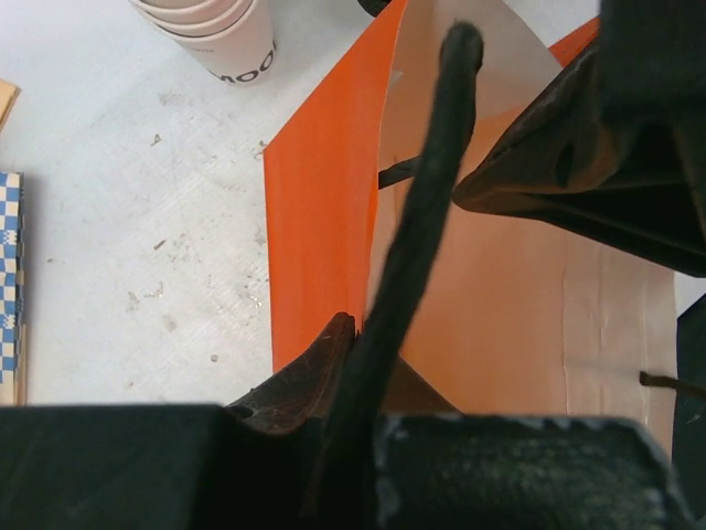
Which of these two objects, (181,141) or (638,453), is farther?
(181,141)

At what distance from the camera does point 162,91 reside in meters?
0.43

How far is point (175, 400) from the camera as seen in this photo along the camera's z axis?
422 millimetres

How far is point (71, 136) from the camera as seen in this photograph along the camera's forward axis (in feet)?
1.42

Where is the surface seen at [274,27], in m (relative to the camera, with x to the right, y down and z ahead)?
(-0.069, -0.211, 0.428)

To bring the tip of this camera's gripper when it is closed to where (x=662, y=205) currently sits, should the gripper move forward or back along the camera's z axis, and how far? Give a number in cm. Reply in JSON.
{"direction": "back", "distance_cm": 3.1}

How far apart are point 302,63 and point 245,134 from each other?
0.08 meters

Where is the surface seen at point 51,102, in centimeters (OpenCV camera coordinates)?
(-26.7, -14.4, 43.5)

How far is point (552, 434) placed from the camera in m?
0.03

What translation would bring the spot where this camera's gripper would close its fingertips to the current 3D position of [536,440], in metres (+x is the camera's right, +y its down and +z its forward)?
(0.010, -0.007, -0.118)

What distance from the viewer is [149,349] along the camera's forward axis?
42.4 cm

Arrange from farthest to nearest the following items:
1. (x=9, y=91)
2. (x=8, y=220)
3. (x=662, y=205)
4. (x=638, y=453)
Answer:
(x=9, y=91)
(x=8, y=220)
(x=662, y=205)
(x=638, y=453)

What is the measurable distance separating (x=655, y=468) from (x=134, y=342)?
451mm

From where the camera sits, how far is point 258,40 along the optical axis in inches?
14.17

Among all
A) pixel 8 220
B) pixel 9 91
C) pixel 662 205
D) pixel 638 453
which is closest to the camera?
pixel 638 453

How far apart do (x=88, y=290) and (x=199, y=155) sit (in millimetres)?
154

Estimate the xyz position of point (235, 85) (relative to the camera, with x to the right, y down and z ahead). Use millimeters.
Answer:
(-102, -156, 422)

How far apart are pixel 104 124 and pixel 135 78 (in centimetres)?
4.8

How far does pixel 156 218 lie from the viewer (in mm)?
427

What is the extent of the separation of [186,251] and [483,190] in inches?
13.36

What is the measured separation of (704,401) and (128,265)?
51.9cm

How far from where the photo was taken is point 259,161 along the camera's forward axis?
0.42 meters

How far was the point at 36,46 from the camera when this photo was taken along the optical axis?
43.7 cm

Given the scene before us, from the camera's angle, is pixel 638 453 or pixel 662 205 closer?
pixel 638 453

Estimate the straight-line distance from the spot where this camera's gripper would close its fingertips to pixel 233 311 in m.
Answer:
0.29

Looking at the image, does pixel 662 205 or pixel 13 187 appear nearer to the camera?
pixel 662 205

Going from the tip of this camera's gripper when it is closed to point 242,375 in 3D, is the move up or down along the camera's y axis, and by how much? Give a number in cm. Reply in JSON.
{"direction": "down", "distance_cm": 7.8}
